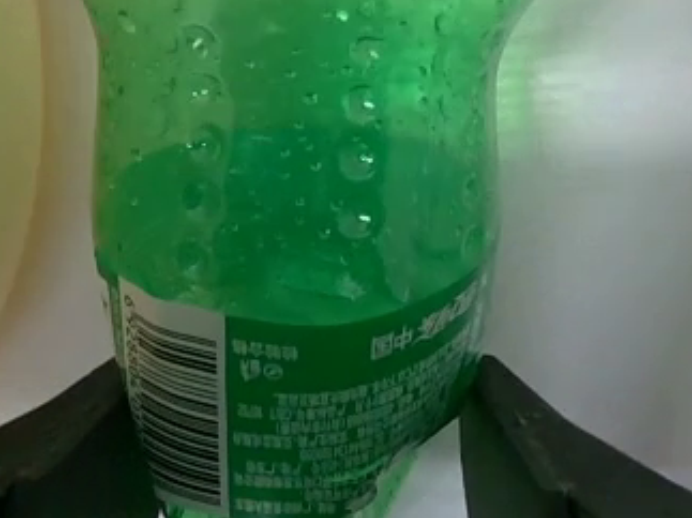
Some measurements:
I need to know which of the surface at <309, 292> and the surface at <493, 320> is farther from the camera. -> The surface at <493, 320> is further away.
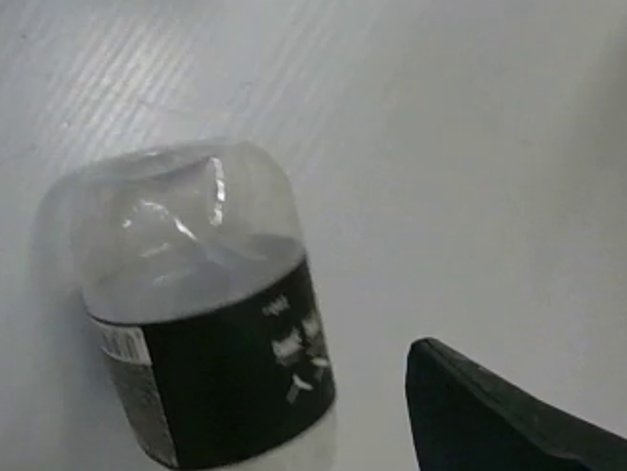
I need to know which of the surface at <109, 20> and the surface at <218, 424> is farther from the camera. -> The surface at <109, 20> is further away.
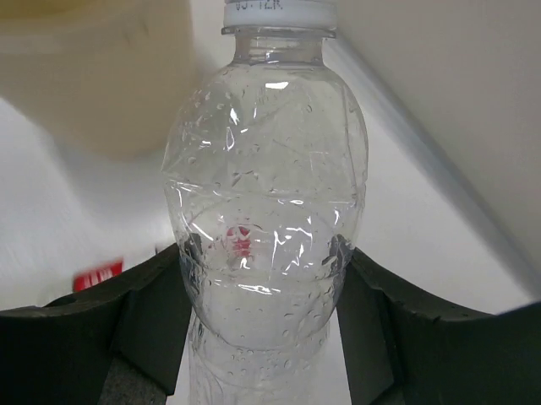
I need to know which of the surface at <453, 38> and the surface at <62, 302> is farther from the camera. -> The surface at <453, 38> is further away.
